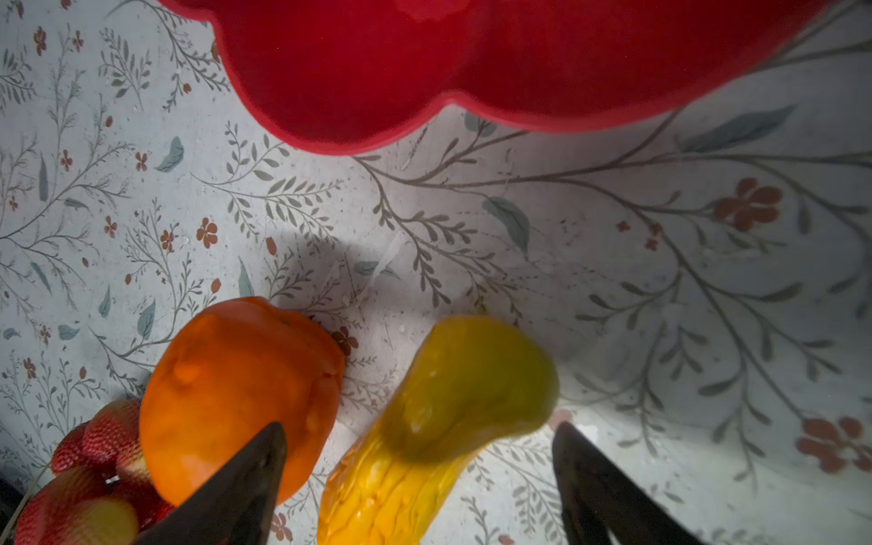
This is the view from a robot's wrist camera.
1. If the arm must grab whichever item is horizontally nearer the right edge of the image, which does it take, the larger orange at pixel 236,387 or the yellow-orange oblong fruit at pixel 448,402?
the yellow-orange oblong fruit
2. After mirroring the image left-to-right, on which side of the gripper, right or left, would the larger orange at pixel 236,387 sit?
right
